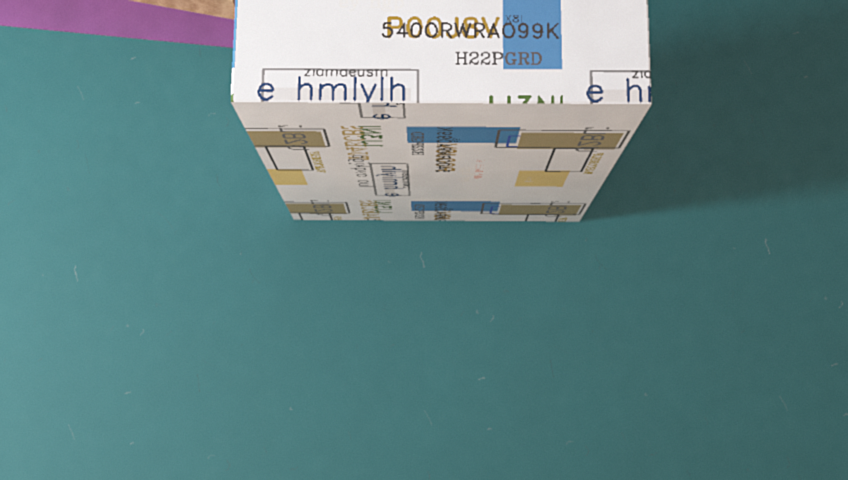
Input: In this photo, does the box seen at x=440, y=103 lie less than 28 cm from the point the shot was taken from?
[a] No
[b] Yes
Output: [a]
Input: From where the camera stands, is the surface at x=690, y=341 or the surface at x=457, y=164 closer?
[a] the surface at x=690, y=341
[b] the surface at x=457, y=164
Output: [b]
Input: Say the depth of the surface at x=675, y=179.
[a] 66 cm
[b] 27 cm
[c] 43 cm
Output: [a]
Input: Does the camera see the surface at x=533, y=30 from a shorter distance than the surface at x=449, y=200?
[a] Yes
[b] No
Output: [a]
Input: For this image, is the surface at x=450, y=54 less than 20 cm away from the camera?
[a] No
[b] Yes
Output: [a]
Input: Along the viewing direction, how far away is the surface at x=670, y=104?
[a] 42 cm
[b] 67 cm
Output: [b]
